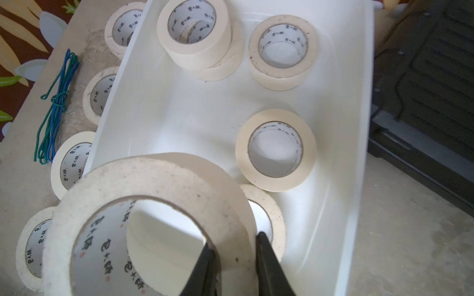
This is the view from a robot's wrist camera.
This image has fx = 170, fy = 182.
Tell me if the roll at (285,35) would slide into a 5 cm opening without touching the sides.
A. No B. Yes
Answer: A
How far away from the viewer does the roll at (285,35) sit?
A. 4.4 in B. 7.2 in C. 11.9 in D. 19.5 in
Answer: C
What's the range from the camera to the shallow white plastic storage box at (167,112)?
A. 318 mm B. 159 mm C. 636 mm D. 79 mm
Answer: A
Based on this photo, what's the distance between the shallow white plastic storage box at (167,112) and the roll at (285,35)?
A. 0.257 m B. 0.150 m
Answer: A
